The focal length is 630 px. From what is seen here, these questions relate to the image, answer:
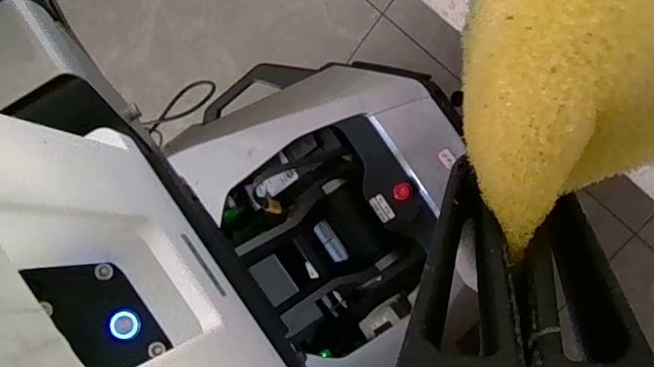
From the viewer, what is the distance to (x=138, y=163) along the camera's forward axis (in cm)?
39.0

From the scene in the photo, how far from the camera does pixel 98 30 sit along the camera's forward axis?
5.232 ft

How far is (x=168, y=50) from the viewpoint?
1.507 metres

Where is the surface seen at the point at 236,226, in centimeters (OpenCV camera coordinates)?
(-16.7, 8.2, 123.9)

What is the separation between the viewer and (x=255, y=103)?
45.89 inches

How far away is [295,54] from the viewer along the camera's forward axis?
136.5 centimetres

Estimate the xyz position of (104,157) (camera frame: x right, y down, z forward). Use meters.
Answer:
(-0.110, -0.013, 0.339)

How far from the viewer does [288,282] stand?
105.7cm

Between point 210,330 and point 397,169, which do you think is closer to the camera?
point 210,330

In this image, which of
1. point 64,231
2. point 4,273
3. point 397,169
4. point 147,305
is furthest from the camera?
point 397,169

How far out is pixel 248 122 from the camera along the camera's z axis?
115.6cm

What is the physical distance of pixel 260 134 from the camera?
1.144 meters

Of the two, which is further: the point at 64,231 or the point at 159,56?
the point at 159,56

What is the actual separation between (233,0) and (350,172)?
53.5 centimetres

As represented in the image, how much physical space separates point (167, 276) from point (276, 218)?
0.839m

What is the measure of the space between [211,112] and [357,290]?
17.34 inches

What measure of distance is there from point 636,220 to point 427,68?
0.505 meters

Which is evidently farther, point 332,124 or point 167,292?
point 332,124

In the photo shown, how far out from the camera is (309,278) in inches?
42.18

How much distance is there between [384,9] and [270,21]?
259 millimetres

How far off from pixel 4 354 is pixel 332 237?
95.5 centimetres

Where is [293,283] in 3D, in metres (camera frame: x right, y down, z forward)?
(-0.052, 0.164, 1.061)

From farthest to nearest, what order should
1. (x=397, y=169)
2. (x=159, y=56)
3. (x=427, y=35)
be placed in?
(x=159, y=56) → (x=427, y=35) → (x=397, y=169)
